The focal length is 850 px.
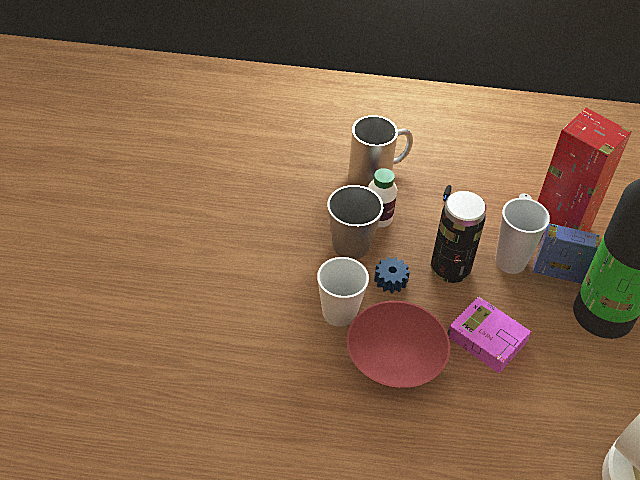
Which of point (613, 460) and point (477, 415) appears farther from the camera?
point (477, 415)

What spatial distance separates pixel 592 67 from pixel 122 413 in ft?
3.521

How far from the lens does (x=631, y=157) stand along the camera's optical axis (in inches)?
57.18

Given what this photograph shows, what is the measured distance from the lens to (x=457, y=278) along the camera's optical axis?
49.09 inches

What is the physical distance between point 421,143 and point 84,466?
2.486 ft

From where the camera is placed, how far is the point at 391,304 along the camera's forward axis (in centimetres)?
119.1

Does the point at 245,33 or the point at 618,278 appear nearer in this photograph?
the point at 618,278

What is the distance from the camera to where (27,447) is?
106.6cm

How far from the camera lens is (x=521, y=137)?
147.5cm

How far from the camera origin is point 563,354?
3.894 feet

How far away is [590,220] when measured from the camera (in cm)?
130.3

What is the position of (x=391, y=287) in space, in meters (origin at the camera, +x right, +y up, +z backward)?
(0.104, -0.069, -1.236)

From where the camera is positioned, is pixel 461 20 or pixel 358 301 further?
pixel 461 20

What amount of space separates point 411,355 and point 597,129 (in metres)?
0.406

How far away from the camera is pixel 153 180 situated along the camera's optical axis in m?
1.374

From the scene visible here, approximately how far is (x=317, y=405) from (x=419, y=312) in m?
0.196

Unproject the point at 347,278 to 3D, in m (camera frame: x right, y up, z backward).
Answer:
(0.039, -0.054, -1.200)

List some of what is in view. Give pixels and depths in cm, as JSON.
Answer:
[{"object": "cup", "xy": [354, 212], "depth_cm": 129.0}, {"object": "jar", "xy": [458, 236], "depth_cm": 117.7}]
